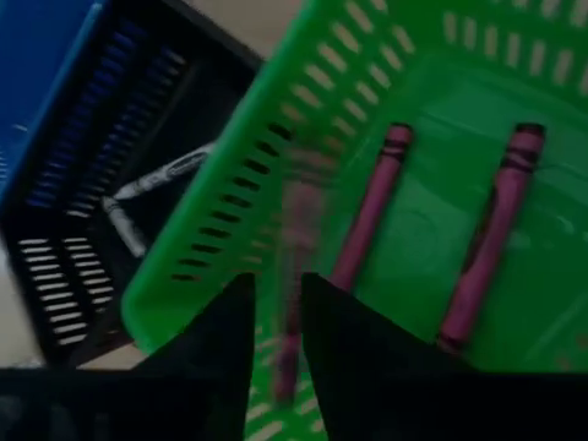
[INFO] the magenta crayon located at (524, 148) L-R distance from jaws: Right 2.9 inches
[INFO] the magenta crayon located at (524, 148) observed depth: 4.7 inches
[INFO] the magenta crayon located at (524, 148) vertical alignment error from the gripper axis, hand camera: Up 1.4 inches
